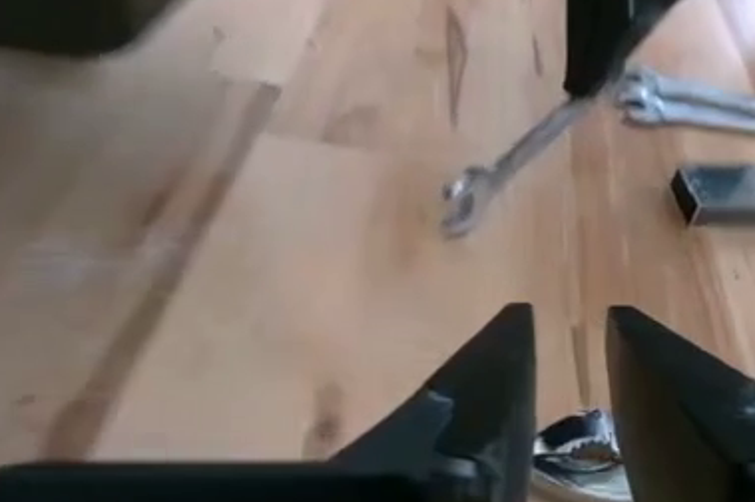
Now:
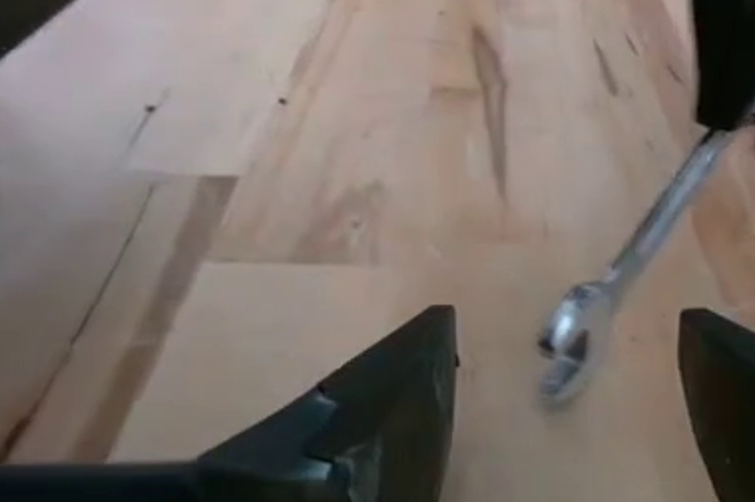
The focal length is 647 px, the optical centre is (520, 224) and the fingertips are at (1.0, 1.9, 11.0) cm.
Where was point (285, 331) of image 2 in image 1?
[311, 178]
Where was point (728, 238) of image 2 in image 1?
[590, 171]
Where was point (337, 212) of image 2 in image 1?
[345, 116]
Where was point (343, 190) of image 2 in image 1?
[350, 104]
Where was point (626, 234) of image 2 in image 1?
[509, 148]
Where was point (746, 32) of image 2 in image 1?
[594, 41]
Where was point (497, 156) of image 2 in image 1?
[453, 99]
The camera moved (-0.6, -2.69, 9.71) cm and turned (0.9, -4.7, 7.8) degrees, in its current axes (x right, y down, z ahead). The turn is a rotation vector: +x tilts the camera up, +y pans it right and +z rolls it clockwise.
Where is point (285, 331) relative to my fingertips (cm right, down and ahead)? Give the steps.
In image 1: (311, 178)
Lens distortion: small
Corrected for the turn = (311, 178) rotated by (-0.9, 4.7, -7.8) degrees = (365, 214)
Shift in y = 214 - 331 = -117 px
Pixels from centre = 214 - 224 = -10 px
Depth = (focal length * move down - pixels from centre * move ahead) / shift = (647 * (-2.69) - (-10) * 9.71) / (-117) = (-1740.43 - (-97.1)) / (-117) = -1643.33 / (-117) = 14.0 cm
Right of the camera = (x - centre x) * depth / focal length = (285 - 520) * 14.0 / 647 = -5.1 cm
Down from the camera = (y - centre y) * depth / focal length = (331 - 224) * 14.0 / 647 = 2.3 cm
Offset = (right, down, depth) - fingertips = (-5.1, 2.3, 14.0) - (1.0, 1.9, 11.0) = (-6.1, 0.4, 3.0) cm
Between the fingers? no
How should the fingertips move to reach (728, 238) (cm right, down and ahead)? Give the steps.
In image 1: (590, 171)
Lens distortion: small
Corrected for the turn = (590, 171) rotated by (-0.9, 4.7, -7.8) degrees = (637, 168)
Shift in x = 637 - 728 = -91 px
Pixels from centre = 637 - 520 = 117 px
Depth = (focal length * move right - pixels from centre * move ahead) / shift = (647 * (-0.6) - 117 * 9.71) / (-91) = (-388.2 - 1136.07) / (-91) = -1524.27 / (-91) = 16.8 cm
Right of the camera = (x - centre x) * depth / focal length = (728 - 520) * 16.8 / 647 = 5.4 cm
Down from the camera = (y - centre y) * depth / focal length = (238 - 224) * 16.8 / 647 = 0.4 cm
Offset = (right, down, depth) - fingertips = (5.4, 0.4, 16.8) - (1.0, 1.9, 11.0) = (4.4, -1.5, 5.8) cm
Between the fingers? no
